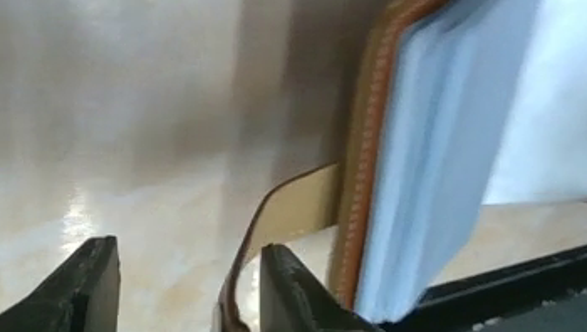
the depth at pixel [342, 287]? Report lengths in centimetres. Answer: Around 19.1cm.
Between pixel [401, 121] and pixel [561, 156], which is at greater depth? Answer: Pixel [561, 156].
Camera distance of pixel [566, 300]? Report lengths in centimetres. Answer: Around 37.6cm.
